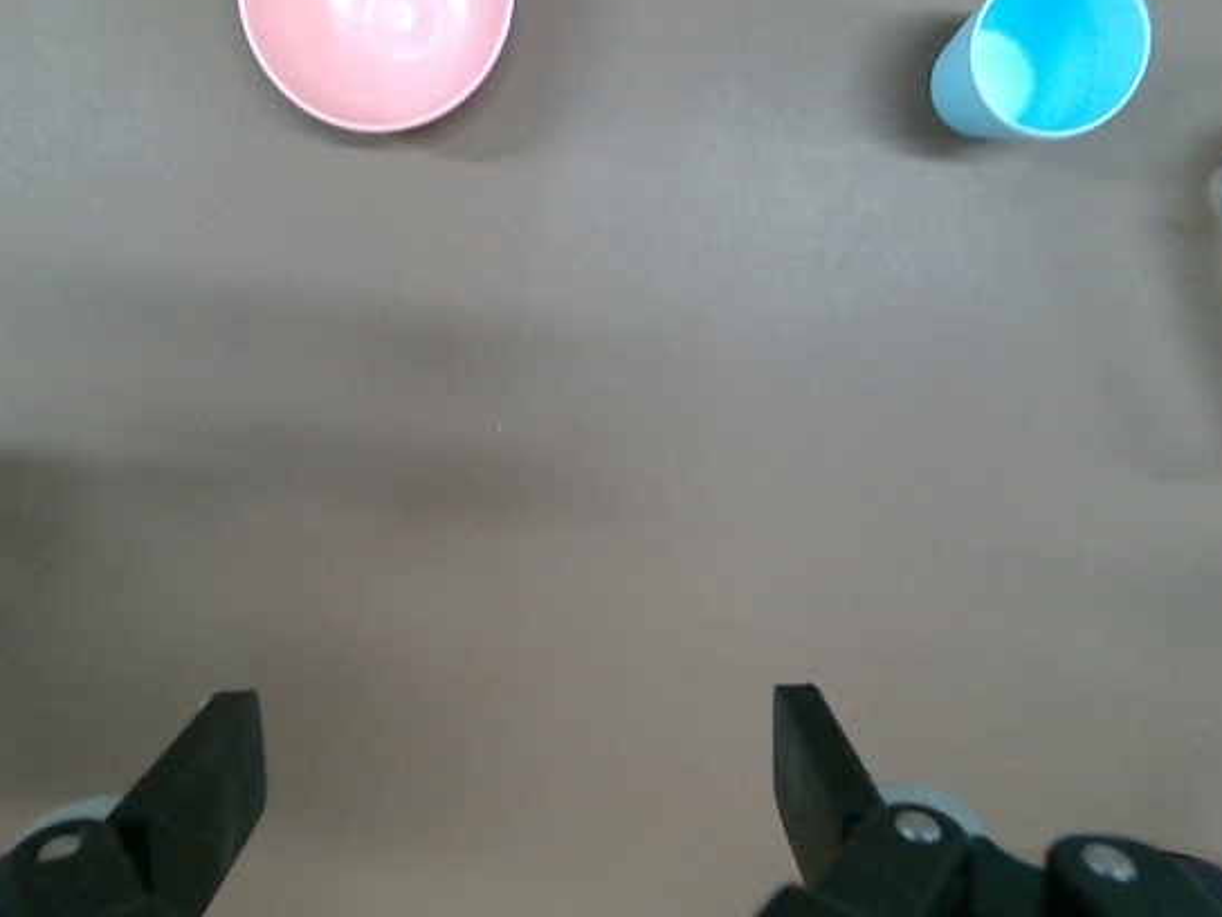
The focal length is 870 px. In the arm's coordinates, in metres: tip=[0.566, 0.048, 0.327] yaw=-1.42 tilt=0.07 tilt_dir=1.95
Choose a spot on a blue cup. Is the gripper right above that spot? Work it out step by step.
Blue cup: pixel (1045, 64)
Where the gripper would land: (594, 410)
Error right in the picture ≈ 0.229 m
Error up in the picture ≈ 0.179 m
Picture right, in the arm's axes = (cos(yaw), sin(yaw)) = (cos(-1.42), sin(-1.42)) = (0.150, -0.989)
Picture up, in the arm's axes = (-sin(yaw), cos(yaw)) = (0.989, 0.150)
Move = error right · picture right + error up · picture up = 0.229 · (0.150, -0.989) + 0.179 · (0.989, 0.150) = (0.211, -0.200) m
Target = tip + move = (0.566, 0.048) + (0.211, -0.200) = (0.777, -0.152) m
Distance to move = √(0.211² + (-0.200)²) = 0.291 m
Lined up (within 0.02 m)? 0.291 ≥ 0.02, so no
